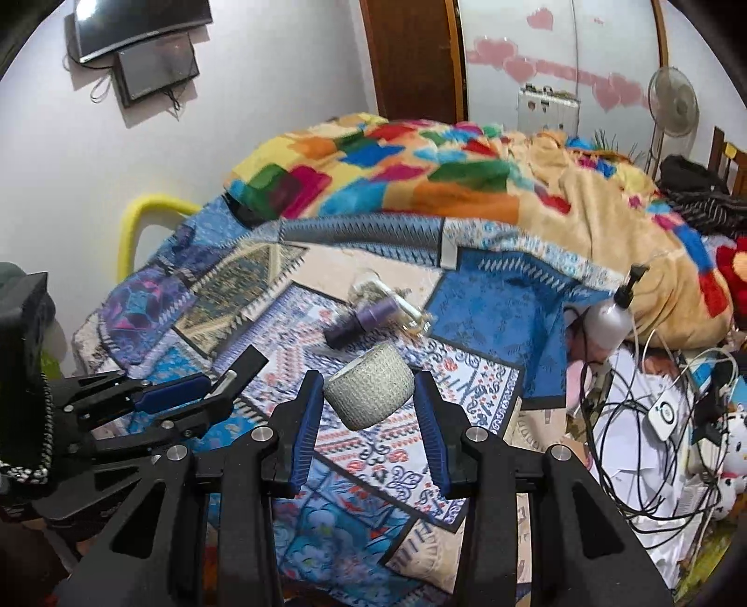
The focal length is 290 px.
### how wide would u say the tape roll is
1. 6.2 centimetres
2. 3.5 centimetres
2. 3.5 centimetres

### How far back from the lens is the tape roll?
1. 16.5 centimetres
2. 4.5 centimetres
3. 6.9 centimetres
4. 10.7 centimetres
4. 10.7 centimetres

